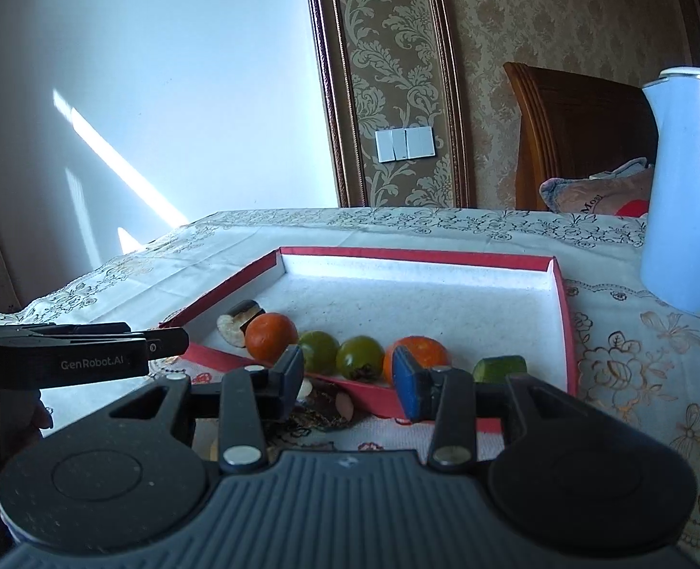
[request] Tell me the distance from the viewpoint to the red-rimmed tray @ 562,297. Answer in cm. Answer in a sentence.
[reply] From the lens, the red-rimmed tray @ 562,297 is about 25.0 cm away.
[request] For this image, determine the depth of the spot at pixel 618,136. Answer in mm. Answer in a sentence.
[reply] Measured from the camera, the spot at pixel 618,136 is 1080 mm away.
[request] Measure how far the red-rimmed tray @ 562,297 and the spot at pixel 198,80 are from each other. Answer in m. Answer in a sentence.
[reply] The Euclidean distance from the red-rimmed tray @ 562,297 to the spot at pixel 198,80 measures 1.012 m.
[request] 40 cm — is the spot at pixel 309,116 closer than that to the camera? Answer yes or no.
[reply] No
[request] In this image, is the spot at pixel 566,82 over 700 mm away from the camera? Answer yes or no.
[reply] Yes
